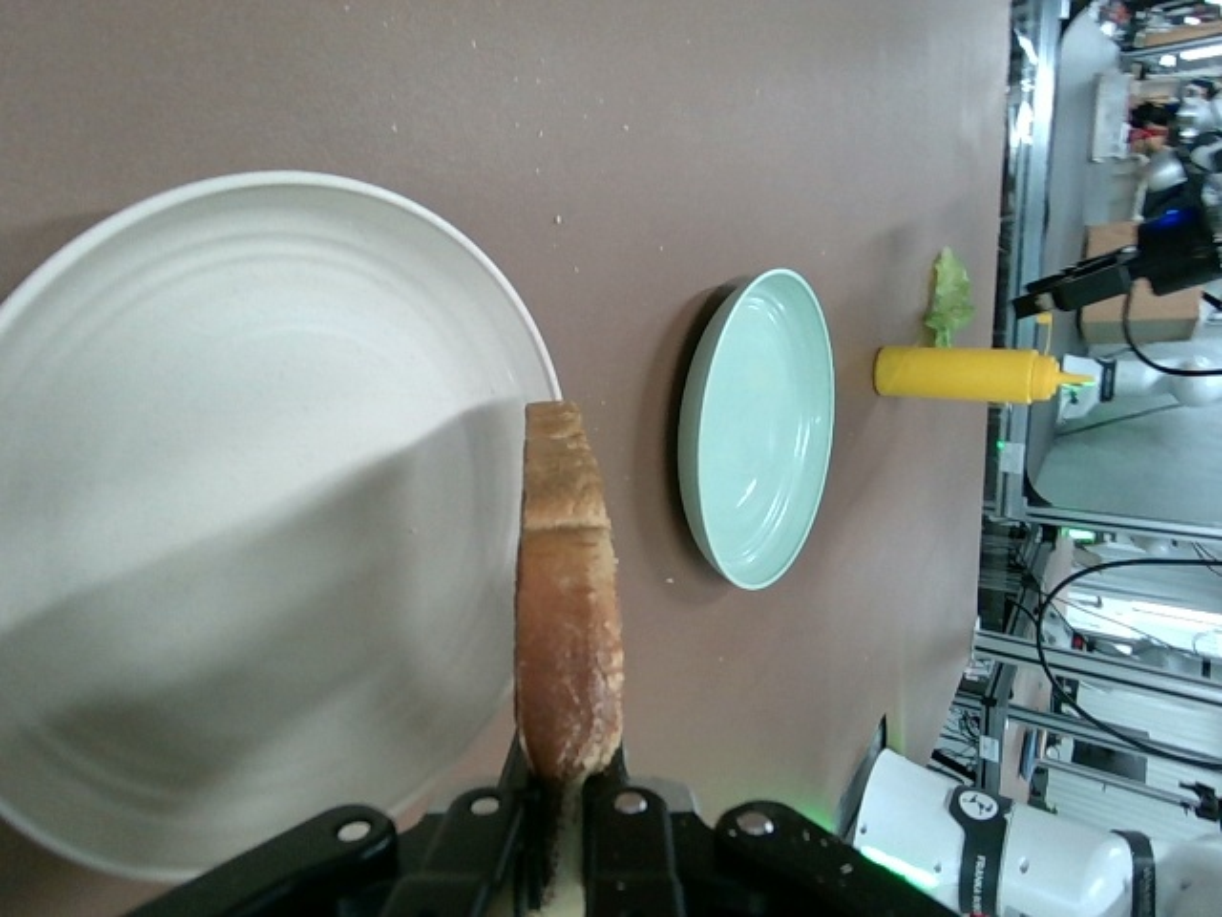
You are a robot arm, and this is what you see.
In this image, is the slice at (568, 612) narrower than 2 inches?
Yes.

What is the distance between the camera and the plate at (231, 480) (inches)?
7.7 inches or so.

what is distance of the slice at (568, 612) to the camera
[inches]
Depth: 4.9 inches.

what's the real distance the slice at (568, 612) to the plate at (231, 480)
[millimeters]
My estimate is 120 millimeters.

